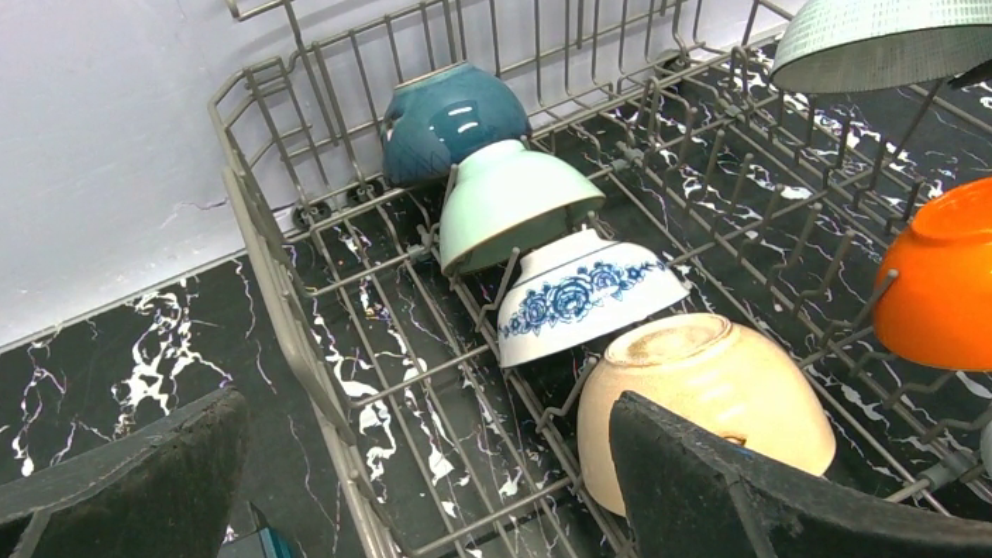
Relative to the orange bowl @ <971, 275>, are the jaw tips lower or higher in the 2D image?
Lower
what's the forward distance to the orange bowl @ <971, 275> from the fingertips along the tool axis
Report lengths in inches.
4.5 in
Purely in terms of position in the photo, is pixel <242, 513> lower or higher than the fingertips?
Lower
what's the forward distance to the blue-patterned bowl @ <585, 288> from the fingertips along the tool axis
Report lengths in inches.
5.5 in
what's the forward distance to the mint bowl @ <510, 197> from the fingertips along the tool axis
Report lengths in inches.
8.6 in
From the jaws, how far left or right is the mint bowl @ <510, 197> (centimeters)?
4.7 cm right
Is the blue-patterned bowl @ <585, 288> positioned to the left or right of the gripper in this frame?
Right
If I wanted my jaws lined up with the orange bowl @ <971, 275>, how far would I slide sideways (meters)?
0.248 m right
